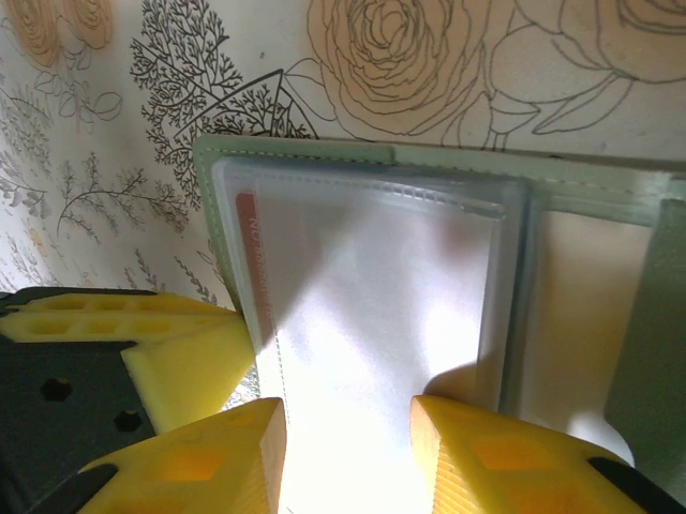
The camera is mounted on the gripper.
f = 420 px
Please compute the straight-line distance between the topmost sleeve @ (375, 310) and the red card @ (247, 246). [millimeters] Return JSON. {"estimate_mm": 39}
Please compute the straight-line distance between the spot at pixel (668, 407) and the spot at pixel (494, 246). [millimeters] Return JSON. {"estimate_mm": 39}
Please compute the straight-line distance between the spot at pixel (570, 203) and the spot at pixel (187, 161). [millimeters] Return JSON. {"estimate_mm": 104}
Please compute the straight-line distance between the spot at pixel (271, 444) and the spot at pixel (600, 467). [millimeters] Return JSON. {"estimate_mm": 54}
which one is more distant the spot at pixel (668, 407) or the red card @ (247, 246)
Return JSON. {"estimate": "red card @ (247, 246)"}
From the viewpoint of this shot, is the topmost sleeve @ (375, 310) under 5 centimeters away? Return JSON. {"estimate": false}
